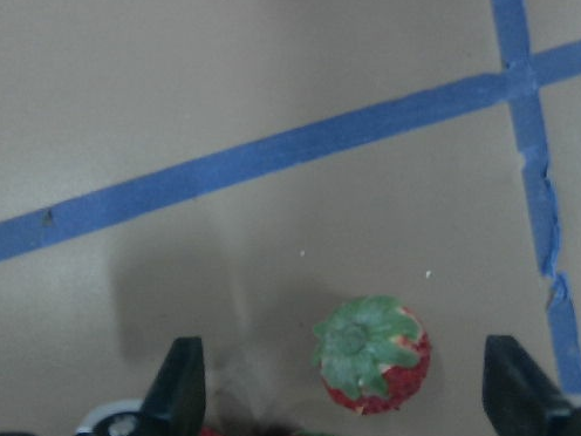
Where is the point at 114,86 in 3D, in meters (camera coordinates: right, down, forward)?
(-0.045, -0.034, 0.143)

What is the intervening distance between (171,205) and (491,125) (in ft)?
0.31

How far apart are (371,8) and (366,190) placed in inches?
1.95

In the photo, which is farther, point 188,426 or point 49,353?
point 49,353

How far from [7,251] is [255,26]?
8.9cm

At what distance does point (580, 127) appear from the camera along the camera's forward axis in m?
0.17

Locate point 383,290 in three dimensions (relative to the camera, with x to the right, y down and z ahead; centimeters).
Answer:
(2.8, 2.2, 16.6)

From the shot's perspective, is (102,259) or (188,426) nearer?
(188,426)

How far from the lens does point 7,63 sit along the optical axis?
13.8cm

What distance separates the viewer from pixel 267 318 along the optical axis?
16.2 centimetres

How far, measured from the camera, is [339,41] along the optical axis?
149mm

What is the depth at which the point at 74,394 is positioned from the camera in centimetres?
15.7

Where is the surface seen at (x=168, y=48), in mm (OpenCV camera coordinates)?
(-32, -44, 143)

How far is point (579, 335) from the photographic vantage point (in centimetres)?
18.0

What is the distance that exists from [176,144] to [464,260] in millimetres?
92

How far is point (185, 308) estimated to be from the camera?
0.16 metres

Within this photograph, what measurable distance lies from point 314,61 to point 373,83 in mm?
18

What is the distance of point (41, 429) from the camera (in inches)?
6.20

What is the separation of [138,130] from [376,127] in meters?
0.07

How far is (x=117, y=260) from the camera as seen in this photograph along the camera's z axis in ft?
0.50
